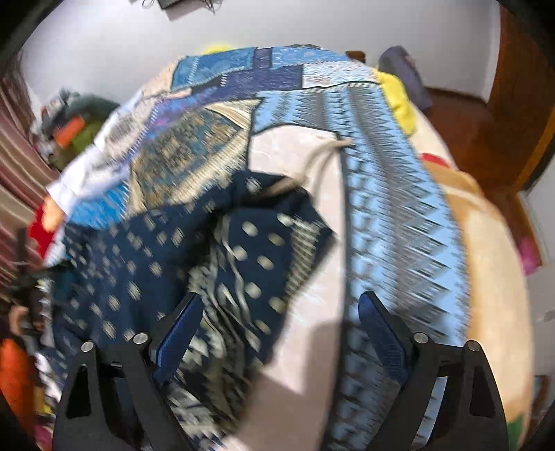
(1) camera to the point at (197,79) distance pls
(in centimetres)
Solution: 44.6 centimetres
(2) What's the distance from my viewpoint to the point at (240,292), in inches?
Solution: 5.2 inches
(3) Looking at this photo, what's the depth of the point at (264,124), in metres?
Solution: 0.215 metres
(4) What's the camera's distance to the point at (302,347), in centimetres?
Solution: 12.2 centimetres
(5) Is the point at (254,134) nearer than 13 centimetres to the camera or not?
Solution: no
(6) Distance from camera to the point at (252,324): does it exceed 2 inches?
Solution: yes
